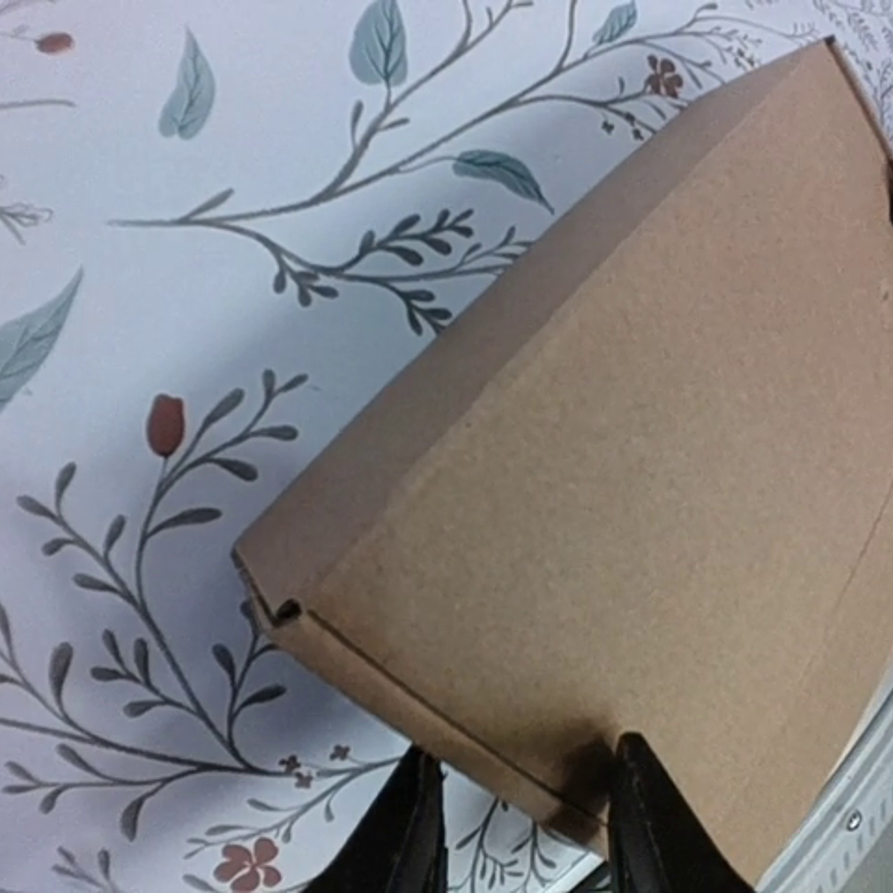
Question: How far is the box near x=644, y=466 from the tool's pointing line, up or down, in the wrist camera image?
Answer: 0.041 meters up.

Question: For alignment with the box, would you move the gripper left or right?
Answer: Right.

